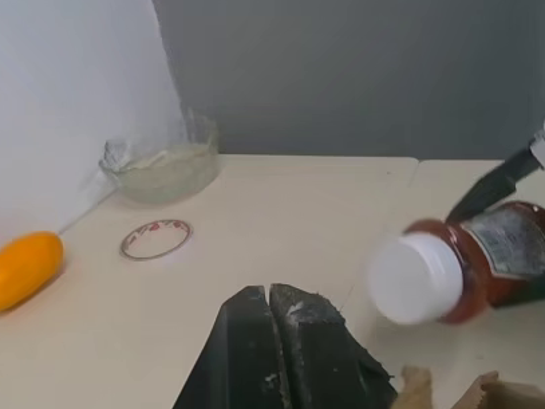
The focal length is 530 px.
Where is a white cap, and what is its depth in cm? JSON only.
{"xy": [415, 271], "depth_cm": 28.9}
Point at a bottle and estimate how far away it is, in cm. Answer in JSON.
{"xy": [445, 271], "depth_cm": 28.5}
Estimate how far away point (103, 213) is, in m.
0.69
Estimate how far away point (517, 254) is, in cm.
30.4
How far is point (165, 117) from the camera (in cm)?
81.4
